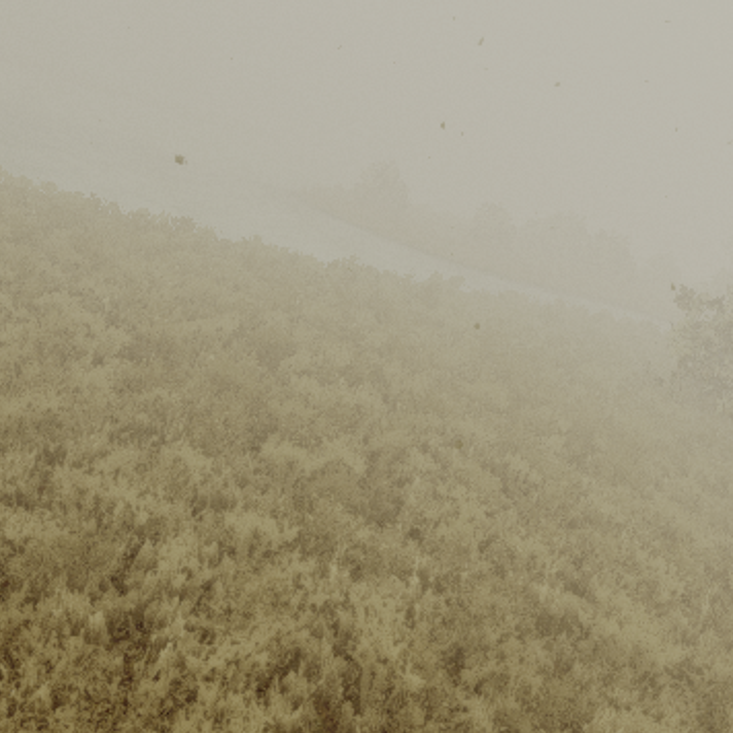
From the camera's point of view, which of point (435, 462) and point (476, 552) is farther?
point (435, 462)

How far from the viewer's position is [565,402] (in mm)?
11901

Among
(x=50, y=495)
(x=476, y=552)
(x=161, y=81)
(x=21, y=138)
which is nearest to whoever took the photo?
(x=50, y=495)

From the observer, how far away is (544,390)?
37.4 ft

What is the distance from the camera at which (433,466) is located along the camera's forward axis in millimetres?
8029

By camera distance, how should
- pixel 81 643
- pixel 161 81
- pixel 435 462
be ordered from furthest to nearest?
pixel 161 81
pixel 435 462
pixel 81 643

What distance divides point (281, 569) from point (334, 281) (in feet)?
32.9

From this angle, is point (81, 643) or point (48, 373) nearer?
point (81, 643)

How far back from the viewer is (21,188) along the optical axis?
571 inches

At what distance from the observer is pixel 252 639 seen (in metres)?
4.74

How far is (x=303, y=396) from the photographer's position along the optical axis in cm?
875

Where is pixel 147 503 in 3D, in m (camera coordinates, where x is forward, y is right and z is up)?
(5.84, -1.73, -1.05)

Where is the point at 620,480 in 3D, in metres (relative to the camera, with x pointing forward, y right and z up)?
(9.17, 3.57, -1.55)

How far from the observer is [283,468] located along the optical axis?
272 inches

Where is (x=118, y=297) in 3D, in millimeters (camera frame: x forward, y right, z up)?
(10621, -3756, 1145)

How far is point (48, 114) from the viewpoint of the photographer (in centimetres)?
3260

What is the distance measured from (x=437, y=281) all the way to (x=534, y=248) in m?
21.2

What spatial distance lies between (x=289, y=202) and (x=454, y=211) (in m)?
30.5

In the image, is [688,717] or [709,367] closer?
[688,717]

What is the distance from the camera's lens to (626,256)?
106 feet

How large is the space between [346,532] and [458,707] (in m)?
1.62
